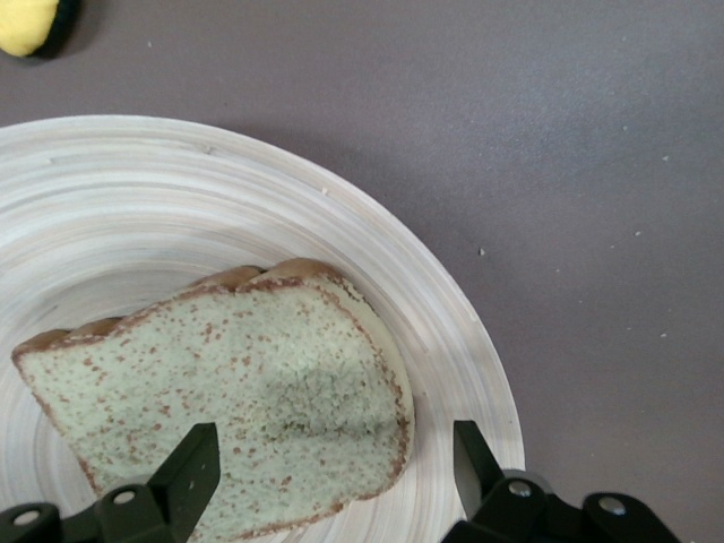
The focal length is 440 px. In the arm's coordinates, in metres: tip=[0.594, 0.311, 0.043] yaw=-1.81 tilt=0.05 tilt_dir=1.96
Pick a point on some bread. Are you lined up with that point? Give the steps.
Bread: at (277, 355)
Where the gripper would land: (337, 425)
Gap right in the image ≈ -0.021 m
Gap up in the image ≈ 0.030 m
Image right, in the arm's axes = (cos(yaw), sin(yaw)) = (cos(-1.81), sin(-1.81)) = (-0.237, -0.972)
Image up, in the arm's axes = (-sin(yaw), cos(yaw)) = (0.972, -0.237)
Move = gap right * image right + gap up * image up = -0.021 * (-0.237, -0.972) + 0.030 * (0.972, -0.237) = (0.034, 0.013) m
New position = tip + move = (0.594, 0.311) + (0.034, 0.013) = (0.628, 0.324) m
Length of the move = sqrt(0.034^2 + 0.013^2) = 0.036 m
Lined up (within 0.02 m)? 0.036 >= 0.02, so no
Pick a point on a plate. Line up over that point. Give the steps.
Plate: at (125, 208)
Where the gripper would land: (337, 425)
Gap right in the image ≈ -0.078 m
Gap up in the image ≈ 0.085 m
Image right, in the arm's axes = (cos(yaw), sin(yaw)) = (cos(-1.81), sin(-1.81)) = (-0.237, -0.972)
Image up, in the arm's axes = (-sin(yaw), cos(yaw)) = (0.972, -0.237)
Move = gap right * image right + gap up * image up = -0.078 * (-0.237, -0.972) + 0.085 * (0.972, -0.237) = (0.101, 0.056) m
New position = tip + move = (0.594, 0.311) + (0.101, 0.056) = (0.695, 0.367) m
Length of the move = sqrt(0.101^2 + 0.056^2) = 0.115 m
Lined up before moving (within 0.02 m)? 0.115 >= 0.02, so no
